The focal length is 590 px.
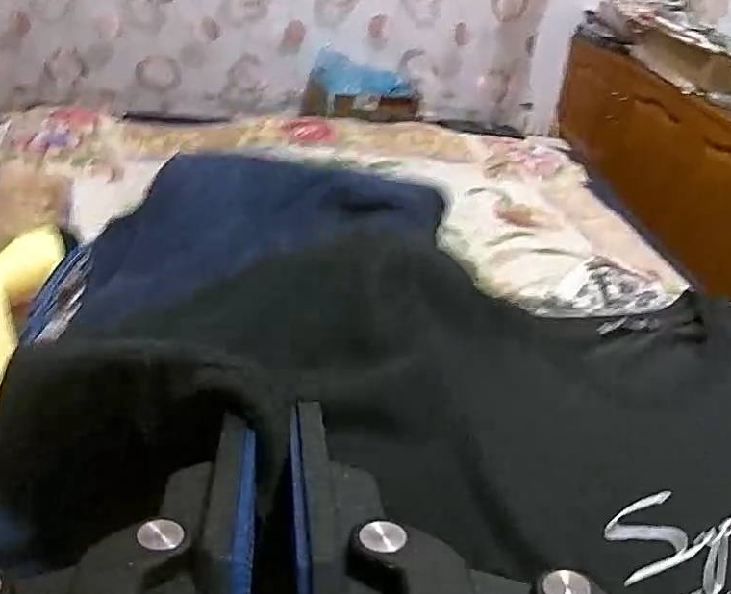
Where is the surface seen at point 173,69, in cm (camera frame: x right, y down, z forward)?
(-60.9, -74.3, 176.3)

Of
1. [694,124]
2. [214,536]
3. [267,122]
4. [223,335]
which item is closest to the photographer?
[214,536]

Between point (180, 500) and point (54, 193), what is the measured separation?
96.1 cm

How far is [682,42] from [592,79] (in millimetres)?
471

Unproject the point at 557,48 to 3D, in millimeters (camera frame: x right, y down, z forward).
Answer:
(757, -928, 2051)

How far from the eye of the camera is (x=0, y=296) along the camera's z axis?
44.8 centimetres

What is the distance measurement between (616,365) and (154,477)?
0.318m

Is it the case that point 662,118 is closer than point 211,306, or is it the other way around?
point 211,306

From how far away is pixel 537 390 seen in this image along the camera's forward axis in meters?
0.311

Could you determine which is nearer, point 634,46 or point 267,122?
point 267,122

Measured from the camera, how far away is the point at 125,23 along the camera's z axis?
1631 mm

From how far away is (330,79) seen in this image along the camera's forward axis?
1835 millimetres

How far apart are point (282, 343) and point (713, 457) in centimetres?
27.1

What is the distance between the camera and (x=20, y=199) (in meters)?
0.845

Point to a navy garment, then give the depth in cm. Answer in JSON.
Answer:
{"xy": [268, 217], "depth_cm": 28.4}

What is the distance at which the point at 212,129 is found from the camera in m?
1.248

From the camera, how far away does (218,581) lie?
0.228 feet

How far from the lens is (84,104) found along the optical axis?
5.706 feet
